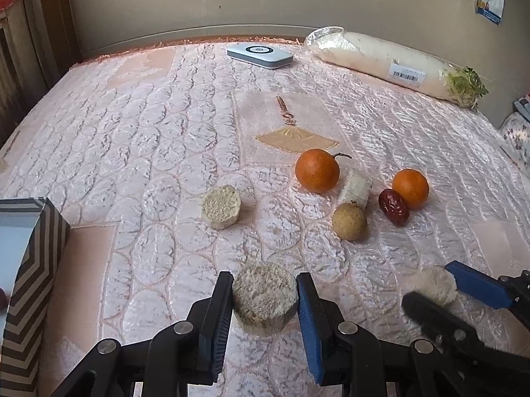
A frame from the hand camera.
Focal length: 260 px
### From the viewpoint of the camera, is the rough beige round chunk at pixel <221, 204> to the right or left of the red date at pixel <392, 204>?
left

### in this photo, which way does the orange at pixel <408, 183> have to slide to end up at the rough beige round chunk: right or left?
left

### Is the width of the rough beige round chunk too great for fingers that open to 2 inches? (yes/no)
no

